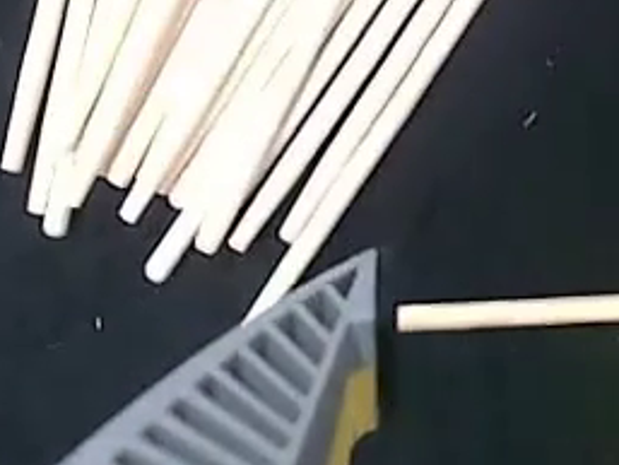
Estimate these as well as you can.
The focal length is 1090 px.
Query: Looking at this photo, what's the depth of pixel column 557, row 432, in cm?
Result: Looks like 26.5 cm.
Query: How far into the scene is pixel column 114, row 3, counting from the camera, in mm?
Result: Roughly 262 mm from the viewpoint.
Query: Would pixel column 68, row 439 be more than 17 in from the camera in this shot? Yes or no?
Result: no
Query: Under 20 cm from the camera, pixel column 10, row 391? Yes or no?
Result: no
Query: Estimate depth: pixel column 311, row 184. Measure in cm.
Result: 26.2 cm, roughly.
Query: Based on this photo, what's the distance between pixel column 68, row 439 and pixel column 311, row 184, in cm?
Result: Close to 8.6 cm.
